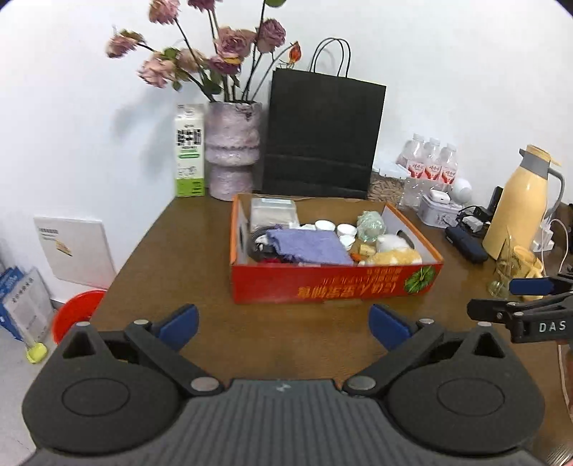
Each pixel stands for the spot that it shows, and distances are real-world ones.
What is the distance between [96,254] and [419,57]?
124.1 centimetres

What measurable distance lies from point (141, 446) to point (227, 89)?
57.2 centimetres

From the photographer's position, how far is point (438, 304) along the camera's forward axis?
14.97 inches

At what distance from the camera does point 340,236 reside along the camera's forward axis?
50.3 centimetres

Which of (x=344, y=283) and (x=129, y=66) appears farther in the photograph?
(x=129, y=66)

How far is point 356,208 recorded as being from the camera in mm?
539

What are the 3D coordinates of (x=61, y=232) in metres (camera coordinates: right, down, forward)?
(-0.871, -0.030, 0.776)

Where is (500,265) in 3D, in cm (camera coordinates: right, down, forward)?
(42.8, 5.0, 40.2)

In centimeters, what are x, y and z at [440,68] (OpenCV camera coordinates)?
(42.6, -46.9, 52.7)

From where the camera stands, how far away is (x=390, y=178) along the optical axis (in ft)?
1.979

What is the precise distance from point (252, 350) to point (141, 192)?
649 millimetres

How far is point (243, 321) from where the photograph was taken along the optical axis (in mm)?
327

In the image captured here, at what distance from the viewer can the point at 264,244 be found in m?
0.449

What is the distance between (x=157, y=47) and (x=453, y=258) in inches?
35.16

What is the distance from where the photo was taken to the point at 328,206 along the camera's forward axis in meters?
0.531

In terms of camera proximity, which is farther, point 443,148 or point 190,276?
point 443,148

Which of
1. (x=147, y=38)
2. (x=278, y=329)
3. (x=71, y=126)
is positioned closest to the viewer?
(x=278, y=329)

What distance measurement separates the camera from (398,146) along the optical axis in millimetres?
659

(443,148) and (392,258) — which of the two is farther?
(443,148)

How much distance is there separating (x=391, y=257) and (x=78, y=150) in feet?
3.025

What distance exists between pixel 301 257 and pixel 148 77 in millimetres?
418

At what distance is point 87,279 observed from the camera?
2.948ft

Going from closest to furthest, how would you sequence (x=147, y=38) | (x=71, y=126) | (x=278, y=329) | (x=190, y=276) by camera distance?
1. (x=278, y=329)
2. (x=190, y=276)
3. (x=147, y=38)
4. (x=71, y=126)
